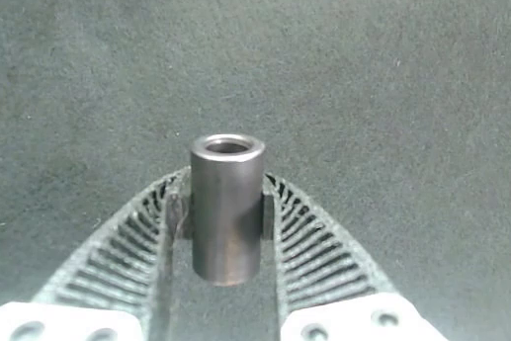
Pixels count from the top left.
The held sleeve is roughly 1.9 centimeters across.
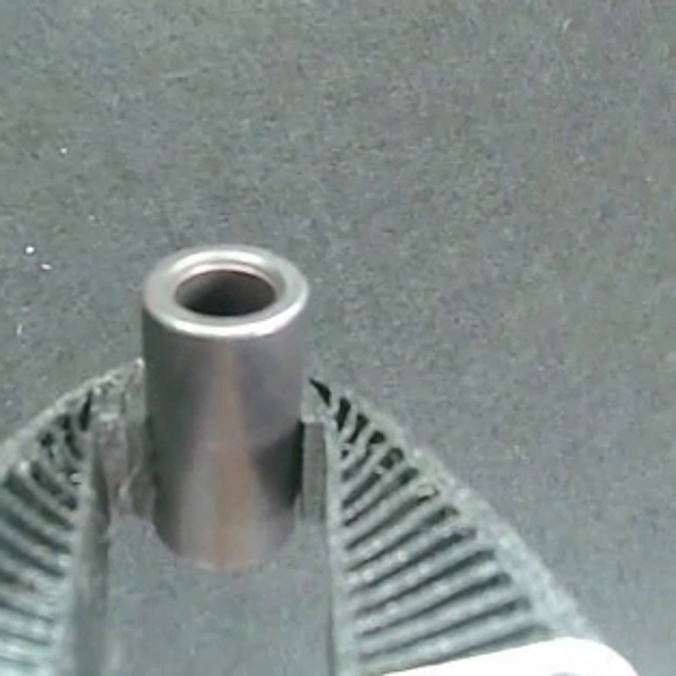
The grey sleeve is roughly 1.8 centimeters across.
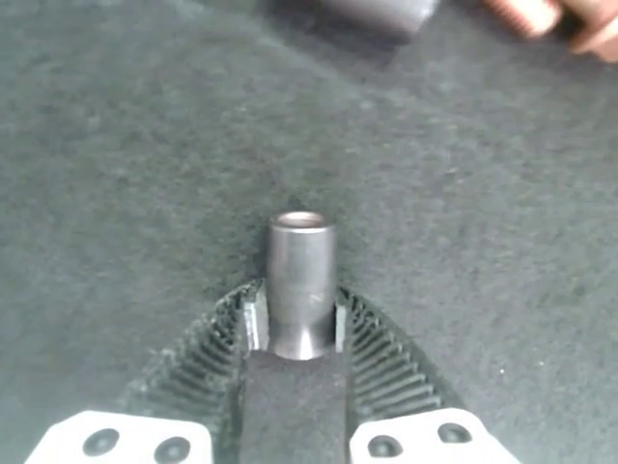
The grey metal sleeve is roughly 1.9 centimeters across.
